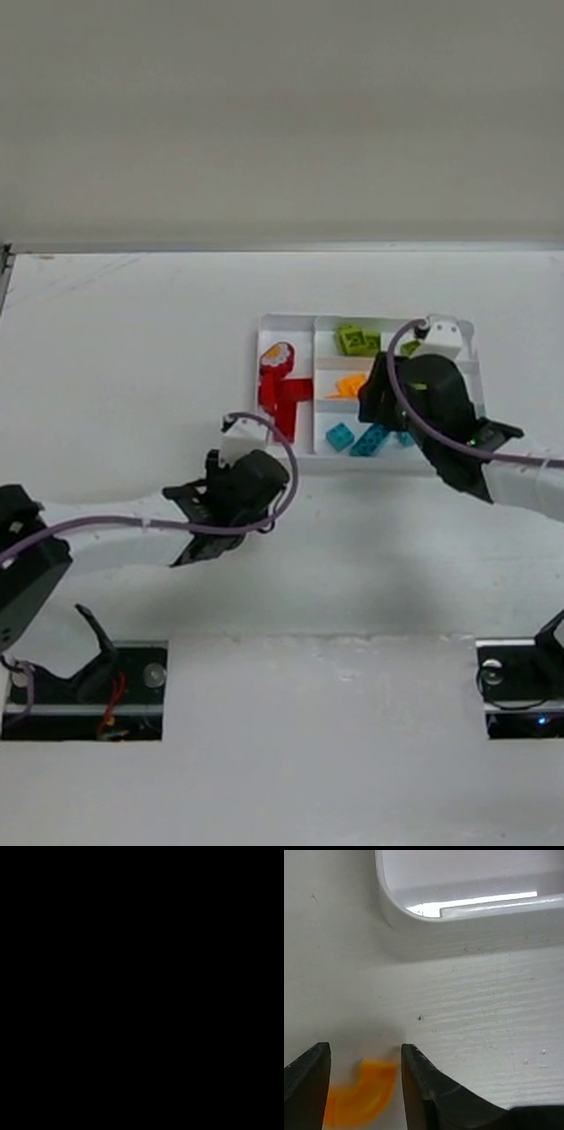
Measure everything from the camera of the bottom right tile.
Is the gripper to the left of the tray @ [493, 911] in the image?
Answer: Yep
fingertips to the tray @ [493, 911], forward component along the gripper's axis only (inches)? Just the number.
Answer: 0.4
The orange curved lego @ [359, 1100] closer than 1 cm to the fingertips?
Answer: Nope
